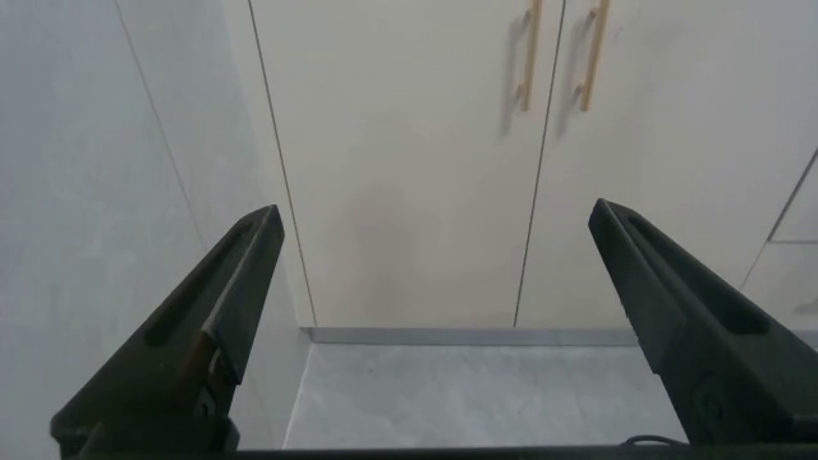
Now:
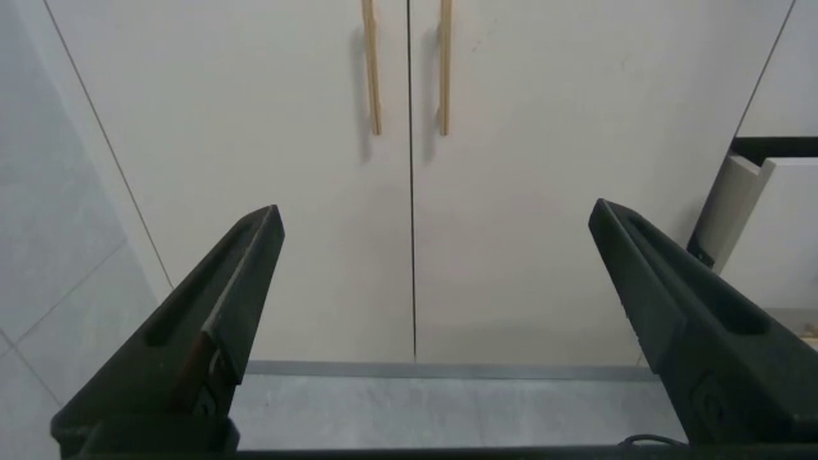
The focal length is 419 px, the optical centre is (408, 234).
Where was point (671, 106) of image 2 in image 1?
[780, 84]
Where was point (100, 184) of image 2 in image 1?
[256, 158]
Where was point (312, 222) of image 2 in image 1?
[444, 193]
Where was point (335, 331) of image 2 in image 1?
[444, 298]
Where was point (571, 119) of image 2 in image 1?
[691, 97]
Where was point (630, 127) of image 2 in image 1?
[741, 103]
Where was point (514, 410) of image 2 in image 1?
[600, 372]
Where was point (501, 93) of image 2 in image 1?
[633, 74]
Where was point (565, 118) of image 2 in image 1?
[685, 96]
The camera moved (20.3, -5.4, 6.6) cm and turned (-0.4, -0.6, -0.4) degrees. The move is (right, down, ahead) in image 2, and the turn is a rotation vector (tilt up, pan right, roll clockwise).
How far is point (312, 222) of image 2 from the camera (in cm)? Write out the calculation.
Match in image 1: (444, 193)
Lens distortion: small
Corrected for the turn = (444, 193) rotated by (0.4, 0.6, 0.4) degrees = (449, 190)
Disparity in x = 449 - 312 = 137 px
Pixels from centre = 449 - 408 = 41 px
Depth = (focal length * move right - pixels from centre * move ahead) / disparity = (419 * 20.3 - 41 * 6.6) / 137 = (8505.7 - 270.6) / 137 = 8235.1 / 137 = 60.1 cm
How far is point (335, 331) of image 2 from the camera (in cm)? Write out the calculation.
Match in image 1: (444, 298)
Lens distortion: small
Corrected for the turn = (444, 298) rotated by (0.4, 0.6, 0.4) degrees = (448, 295)
Disparity in x = 448 - 335 = 113 px
Pixels from centre = 448 - 408 = 40 px
Depth = (focal length * move right - pixels from centre * move ahead) / disparity = (419 * 20.3 - 40 * 6.6) / 113 = (8505.7 - 264) / 113 = 8241.7 / 113 = 72.9 cm
